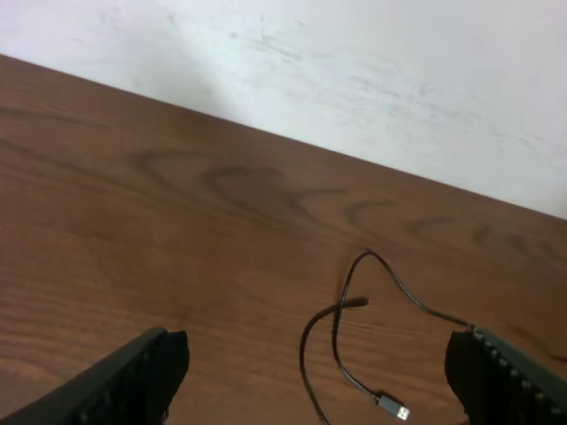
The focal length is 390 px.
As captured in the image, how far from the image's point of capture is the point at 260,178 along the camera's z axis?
53.3 cm

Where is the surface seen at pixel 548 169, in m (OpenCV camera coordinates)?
(0.435, -0.071, 0.588)

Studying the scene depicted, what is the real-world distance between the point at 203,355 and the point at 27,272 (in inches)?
7.57

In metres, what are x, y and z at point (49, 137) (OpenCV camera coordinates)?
(-0.270, -0.087, 0.470)

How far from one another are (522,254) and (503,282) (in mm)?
85

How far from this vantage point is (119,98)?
1.714 ft

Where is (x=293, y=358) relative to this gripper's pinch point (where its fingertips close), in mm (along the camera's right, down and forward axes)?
(4, 133, 345)

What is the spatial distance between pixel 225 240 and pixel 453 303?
0.340 meters

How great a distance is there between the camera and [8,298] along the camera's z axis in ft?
1.273

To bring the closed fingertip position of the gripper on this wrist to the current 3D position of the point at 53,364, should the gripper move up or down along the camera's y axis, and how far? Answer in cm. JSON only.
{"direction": "down", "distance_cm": 10.7}

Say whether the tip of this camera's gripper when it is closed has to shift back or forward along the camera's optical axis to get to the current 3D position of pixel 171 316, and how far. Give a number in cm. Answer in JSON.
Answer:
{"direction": "forward", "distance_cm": 32.7}

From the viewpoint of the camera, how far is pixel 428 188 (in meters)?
0.630

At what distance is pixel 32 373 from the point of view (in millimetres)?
367

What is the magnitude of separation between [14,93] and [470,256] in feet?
2.173

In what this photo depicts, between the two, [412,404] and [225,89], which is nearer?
[412,404]

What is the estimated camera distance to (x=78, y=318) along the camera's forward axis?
1.302 feet

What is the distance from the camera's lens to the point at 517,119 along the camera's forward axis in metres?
0.503

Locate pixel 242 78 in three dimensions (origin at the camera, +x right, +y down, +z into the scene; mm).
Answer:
(-50, -169, 491)

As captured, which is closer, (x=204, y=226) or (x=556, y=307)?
(x=204, y=226)

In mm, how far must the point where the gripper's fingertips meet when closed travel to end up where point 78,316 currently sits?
375

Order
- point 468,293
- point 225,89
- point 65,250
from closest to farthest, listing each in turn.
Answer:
point 65,250, point 225,89, point 468,293

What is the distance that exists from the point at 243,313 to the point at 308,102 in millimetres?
284

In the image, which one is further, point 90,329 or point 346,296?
point 346,296

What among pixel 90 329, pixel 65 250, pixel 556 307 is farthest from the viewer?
pixel 556 307

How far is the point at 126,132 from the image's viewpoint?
0.503m

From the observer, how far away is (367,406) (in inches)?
17.33

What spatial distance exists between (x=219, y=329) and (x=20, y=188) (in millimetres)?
261
